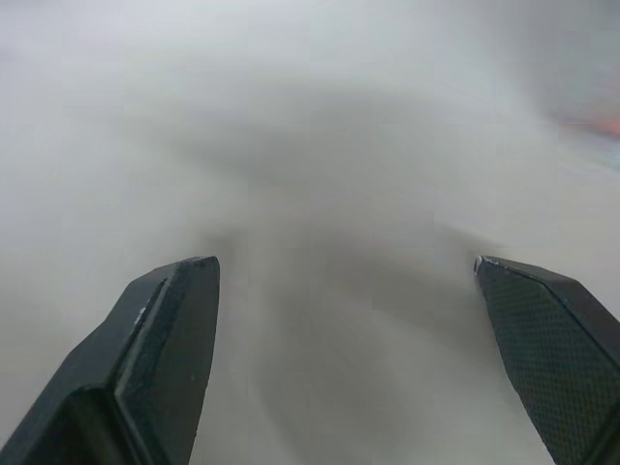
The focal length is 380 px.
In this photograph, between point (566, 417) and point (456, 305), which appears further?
point (456, 305)

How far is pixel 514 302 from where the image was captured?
0.263 feet

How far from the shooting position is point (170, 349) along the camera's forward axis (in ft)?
0.206

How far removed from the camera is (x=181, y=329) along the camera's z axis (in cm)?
6.8

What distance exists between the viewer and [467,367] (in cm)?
8.6

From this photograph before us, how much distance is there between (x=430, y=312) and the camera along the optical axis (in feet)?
0.317

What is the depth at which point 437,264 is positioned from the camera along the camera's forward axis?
0.103 metres

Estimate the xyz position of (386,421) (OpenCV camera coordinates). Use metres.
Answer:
(0.016, 0.042, 0.082)

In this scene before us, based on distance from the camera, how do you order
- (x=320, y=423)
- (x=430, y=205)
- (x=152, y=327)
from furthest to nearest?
(x=430, y=205), (x=320, y=423), (x=152, y=327)

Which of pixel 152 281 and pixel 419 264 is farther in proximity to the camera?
pixel 419 264

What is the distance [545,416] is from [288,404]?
0.175 feet

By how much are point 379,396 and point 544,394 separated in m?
0.033

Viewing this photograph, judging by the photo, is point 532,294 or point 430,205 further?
point 430,205

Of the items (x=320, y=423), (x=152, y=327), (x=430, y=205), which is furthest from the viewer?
(x=430, y=205)

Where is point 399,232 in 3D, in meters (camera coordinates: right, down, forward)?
(0.025, 0.000, 0.110)

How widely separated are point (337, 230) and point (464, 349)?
0.047 metres

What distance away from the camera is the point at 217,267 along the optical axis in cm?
10.0

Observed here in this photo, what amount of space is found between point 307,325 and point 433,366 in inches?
1.28

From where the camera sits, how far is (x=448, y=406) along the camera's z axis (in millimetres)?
81

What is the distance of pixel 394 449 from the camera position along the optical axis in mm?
78

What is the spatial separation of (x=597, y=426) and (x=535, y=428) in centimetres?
1.8

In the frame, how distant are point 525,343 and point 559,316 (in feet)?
0.037

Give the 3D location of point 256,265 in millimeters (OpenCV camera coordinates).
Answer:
(-16, 10, 111)
